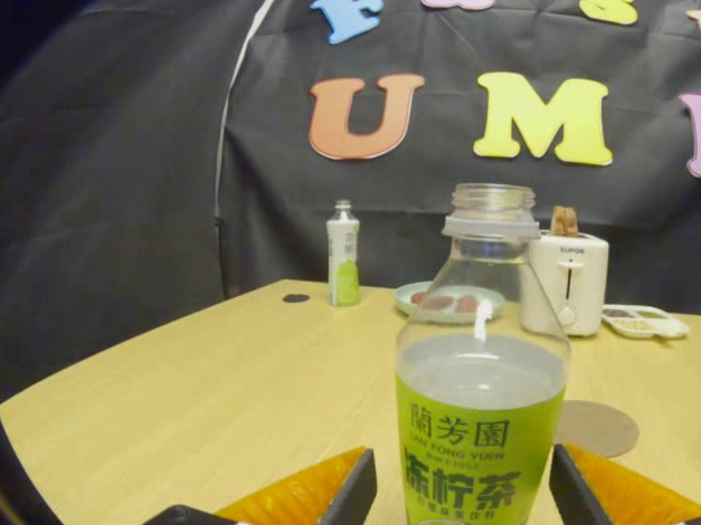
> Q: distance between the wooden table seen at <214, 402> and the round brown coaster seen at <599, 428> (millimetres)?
About 360 mm
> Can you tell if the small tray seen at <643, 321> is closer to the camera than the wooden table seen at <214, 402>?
No
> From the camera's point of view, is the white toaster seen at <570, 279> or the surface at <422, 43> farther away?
The surface at <422, 43>
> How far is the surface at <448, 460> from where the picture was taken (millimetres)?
About 92 mm
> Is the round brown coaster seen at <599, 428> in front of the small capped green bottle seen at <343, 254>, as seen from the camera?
Yes
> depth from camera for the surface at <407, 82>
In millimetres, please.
About 833 mm
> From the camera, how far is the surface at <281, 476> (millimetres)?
About 206 mm
